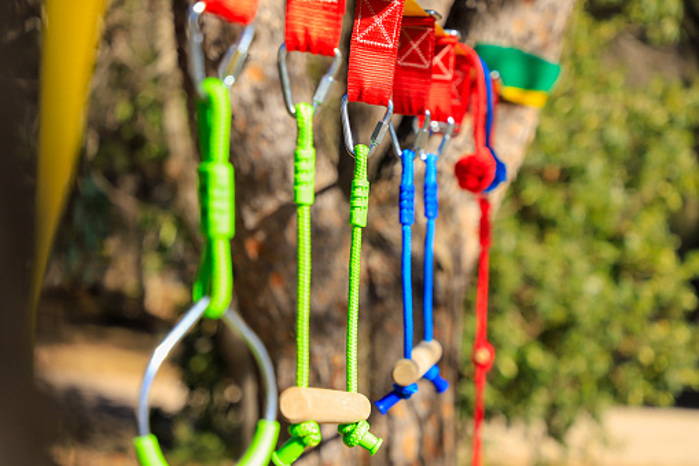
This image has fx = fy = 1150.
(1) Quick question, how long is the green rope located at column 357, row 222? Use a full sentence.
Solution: The length of the green rope located at column 357, row 222 is about 0.43 m.
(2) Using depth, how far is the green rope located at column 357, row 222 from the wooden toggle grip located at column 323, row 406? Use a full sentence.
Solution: The actual distance between the green rope located at column 357, row 222 and the wooden toggle grip located at column 323, row 406 is close to 0.27 m.
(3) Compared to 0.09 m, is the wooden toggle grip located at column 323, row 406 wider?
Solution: No
